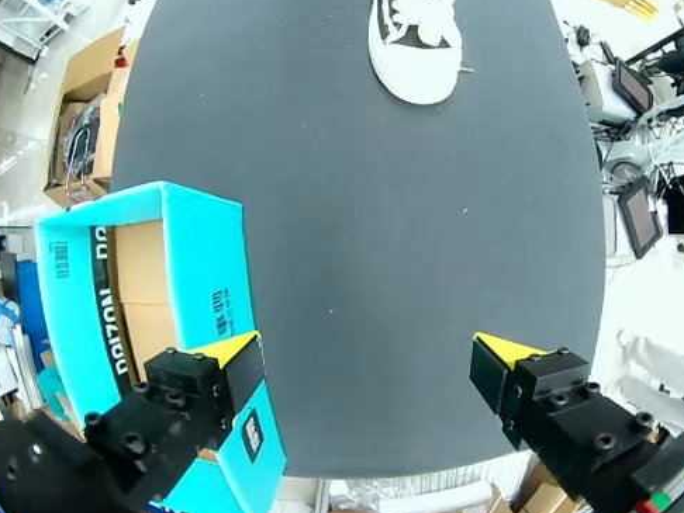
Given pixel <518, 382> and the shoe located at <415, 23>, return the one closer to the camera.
Pixel <518, 382>.
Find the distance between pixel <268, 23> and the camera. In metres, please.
0.295 m.
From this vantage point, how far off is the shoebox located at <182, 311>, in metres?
0.184 m.
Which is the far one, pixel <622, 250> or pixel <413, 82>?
Pixel <622, 250>.
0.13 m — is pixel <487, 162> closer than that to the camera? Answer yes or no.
No.
